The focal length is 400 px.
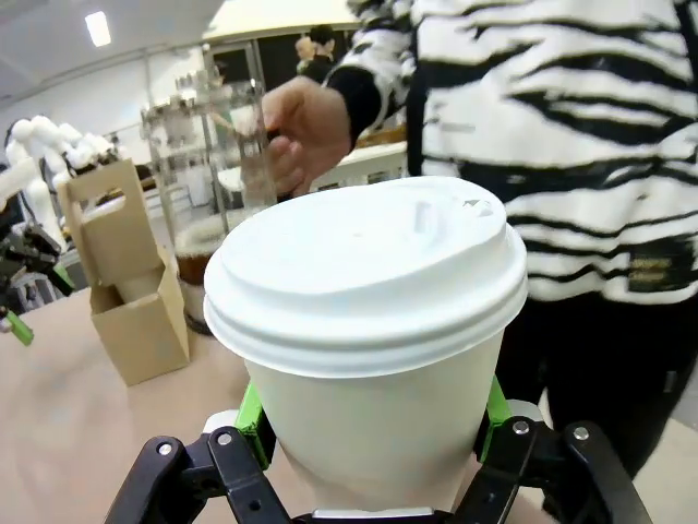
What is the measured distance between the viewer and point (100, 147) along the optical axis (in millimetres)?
1805

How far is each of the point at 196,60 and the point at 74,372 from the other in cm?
645.3

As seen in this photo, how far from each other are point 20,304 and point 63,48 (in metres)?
3.602

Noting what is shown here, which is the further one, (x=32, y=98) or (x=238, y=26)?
(x=238, y=26)

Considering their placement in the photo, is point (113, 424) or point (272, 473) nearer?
point (272, 473)

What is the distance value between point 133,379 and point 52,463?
0.136m

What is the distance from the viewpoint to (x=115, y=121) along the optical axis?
5.012 meters

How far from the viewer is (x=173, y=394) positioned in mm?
358

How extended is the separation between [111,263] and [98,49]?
5418 millimetres

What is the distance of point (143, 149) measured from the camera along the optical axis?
5.382 metres

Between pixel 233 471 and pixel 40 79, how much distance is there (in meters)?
6.302

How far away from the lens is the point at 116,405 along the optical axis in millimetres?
348

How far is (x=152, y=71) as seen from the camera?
16.658ft

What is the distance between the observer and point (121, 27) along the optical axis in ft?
11.161

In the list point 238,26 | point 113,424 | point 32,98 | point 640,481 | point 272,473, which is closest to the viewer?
point 272,473

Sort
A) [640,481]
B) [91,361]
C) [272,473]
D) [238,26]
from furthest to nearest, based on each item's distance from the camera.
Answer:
[238,26] → [640,481] → [91,361] → [272,473]

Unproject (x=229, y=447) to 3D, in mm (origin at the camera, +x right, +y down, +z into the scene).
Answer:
(-32, 47, 96)

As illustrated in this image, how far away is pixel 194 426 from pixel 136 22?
4.890 m

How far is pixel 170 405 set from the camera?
13.53 inches

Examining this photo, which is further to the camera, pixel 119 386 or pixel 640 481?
pixel 640 481

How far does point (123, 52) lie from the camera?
4468mm

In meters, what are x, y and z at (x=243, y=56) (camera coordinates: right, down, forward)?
(-1.748, -3.558, 5.705)

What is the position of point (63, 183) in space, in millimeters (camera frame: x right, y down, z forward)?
(-317, -97, 350)
